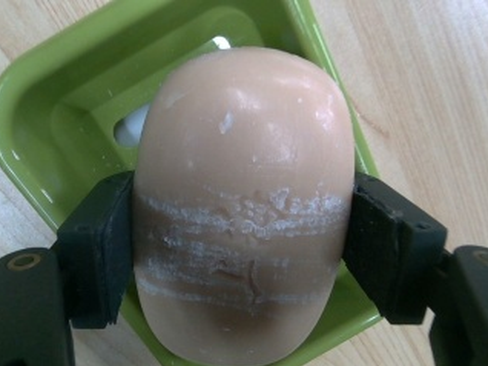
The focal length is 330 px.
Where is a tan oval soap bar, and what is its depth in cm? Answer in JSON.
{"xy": [243, 176], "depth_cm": 6.6}
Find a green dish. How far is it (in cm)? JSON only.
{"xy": [83, 80], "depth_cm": 9.9}
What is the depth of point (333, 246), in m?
0.076
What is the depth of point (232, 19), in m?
0.110
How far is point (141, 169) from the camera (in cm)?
7.4
